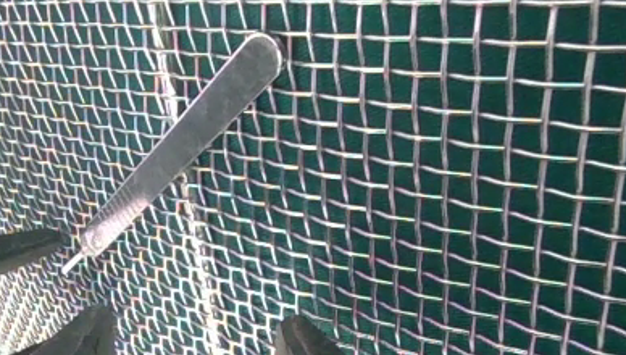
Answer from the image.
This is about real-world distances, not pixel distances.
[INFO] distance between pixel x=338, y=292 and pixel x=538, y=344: 4 cm
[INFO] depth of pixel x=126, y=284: 20 cm
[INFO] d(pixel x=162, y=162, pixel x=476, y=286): 8 cm
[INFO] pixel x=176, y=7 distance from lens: 14 cm
